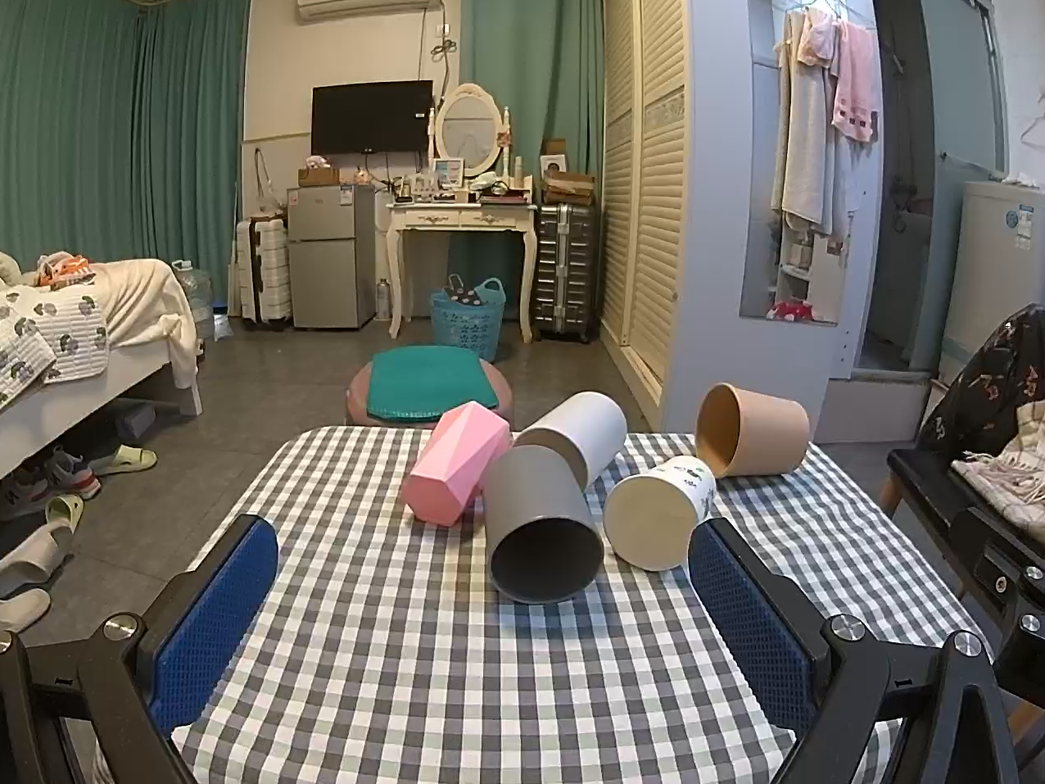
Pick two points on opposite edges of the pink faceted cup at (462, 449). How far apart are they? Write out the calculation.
Real size ~ 10.8 cm
Opposite edges: (416, 517), (489, 410)
Size in the image = sqrt((489 - 416)**2 + (517 - 410)**2) = 130 px
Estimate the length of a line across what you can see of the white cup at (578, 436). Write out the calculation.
Real size ~ 6.6 cm
Opposite edges: (549, 412), (610, 462)
Size in the image = sqrt((610 - 549)**2 + (462 - 412)**2) = 79 px
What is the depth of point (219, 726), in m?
0.187
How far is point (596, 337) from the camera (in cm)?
265.5
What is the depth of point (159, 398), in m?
1.635
